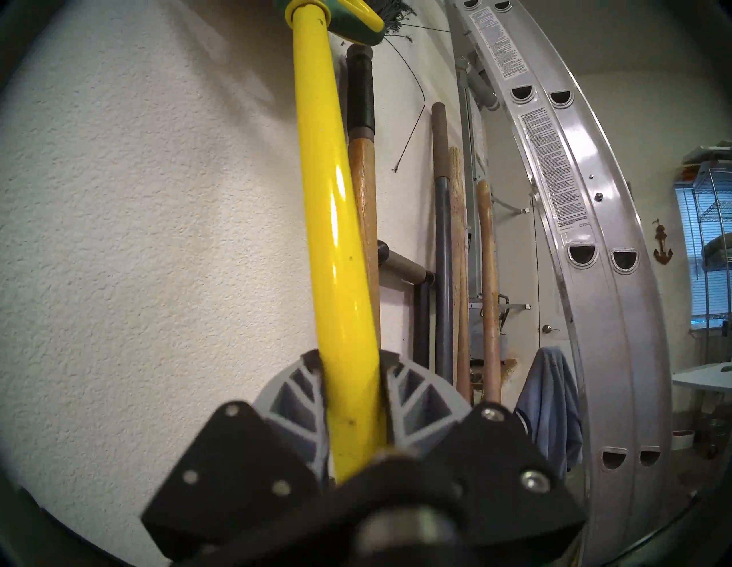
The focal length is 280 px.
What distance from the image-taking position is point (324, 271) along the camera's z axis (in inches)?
4.61

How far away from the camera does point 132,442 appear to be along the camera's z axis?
159 mm

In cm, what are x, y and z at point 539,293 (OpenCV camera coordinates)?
(161.6, 10.5, 243.4)

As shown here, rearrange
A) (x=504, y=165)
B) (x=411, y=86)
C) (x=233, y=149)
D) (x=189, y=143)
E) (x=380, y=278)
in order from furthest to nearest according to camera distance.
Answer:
1. (x=504, y=165)
2. (x=411, y=86)
3. (x=380, y=278)
4. (x=233, y=149)
5. (x=189, y=143)

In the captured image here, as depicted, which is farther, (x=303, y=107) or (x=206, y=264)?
(x=206, y=264)

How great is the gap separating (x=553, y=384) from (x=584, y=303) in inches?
23.42

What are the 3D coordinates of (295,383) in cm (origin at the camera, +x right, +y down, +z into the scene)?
(-2.4, 3.6, 9.5)

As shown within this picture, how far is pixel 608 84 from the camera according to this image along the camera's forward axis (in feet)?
6.763

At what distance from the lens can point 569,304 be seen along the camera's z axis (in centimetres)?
37.3

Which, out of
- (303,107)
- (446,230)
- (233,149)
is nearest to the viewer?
(303,107)

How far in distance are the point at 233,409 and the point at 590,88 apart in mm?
3688

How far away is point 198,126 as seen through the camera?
0.207 m

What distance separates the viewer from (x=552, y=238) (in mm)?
392

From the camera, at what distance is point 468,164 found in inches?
42.59

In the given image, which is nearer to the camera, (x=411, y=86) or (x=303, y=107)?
(x=303, y=107)

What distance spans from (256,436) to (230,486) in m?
0.015

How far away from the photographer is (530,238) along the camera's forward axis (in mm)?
2515

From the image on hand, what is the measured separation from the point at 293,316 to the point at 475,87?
7.027 ft

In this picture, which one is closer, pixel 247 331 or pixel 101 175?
pixel 101 175

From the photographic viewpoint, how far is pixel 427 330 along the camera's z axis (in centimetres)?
46.6

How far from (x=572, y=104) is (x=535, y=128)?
83mm

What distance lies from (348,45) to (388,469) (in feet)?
1.695

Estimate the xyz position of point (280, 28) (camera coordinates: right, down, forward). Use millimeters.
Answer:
(-97, -294, 271)
